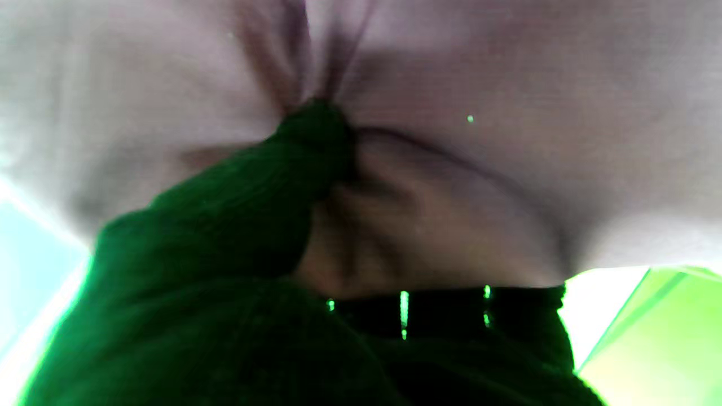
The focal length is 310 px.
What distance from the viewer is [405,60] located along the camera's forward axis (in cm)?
9.5

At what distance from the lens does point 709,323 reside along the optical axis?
37.0cm

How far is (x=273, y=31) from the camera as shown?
10.2 centimetres

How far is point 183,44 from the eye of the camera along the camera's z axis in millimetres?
106

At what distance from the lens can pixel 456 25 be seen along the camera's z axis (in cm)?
8.8
